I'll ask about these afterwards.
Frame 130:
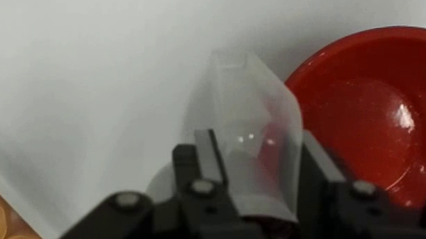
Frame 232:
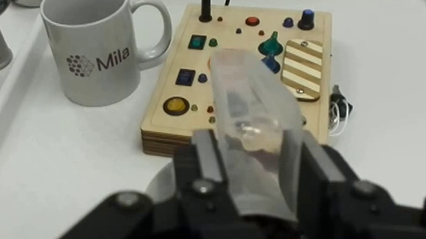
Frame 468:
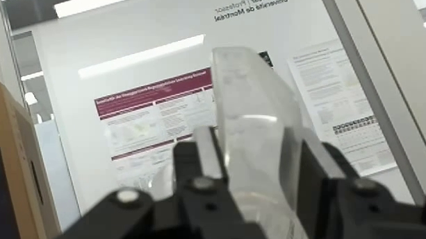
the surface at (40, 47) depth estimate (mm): 2259
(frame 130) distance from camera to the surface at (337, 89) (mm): 365
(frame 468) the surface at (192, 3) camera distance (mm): 2410
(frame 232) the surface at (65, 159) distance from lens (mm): 448
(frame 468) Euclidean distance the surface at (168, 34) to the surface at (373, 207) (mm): 2287
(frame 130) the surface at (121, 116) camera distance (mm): 366
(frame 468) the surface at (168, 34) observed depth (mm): 2359
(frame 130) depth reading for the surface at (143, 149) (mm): 372
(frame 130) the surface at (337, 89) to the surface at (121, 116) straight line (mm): 154
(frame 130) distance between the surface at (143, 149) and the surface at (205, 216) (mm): 262
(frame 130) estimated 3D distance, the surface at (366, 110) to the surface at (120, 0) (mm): 190
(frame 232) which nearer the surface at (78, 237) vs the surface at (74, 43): surface at (78, 237)
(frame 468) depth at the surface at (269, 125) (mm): 162
